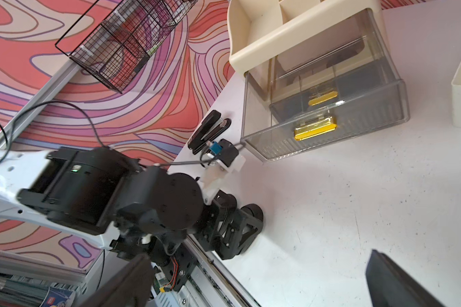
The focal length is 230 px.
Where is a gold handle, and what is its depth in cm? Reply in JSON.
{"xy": [325, 125], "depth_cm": 25.8}
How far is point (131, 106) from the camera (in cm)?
72.2
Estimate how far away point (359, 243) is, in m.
0.352
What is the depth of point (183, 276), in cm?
48.7
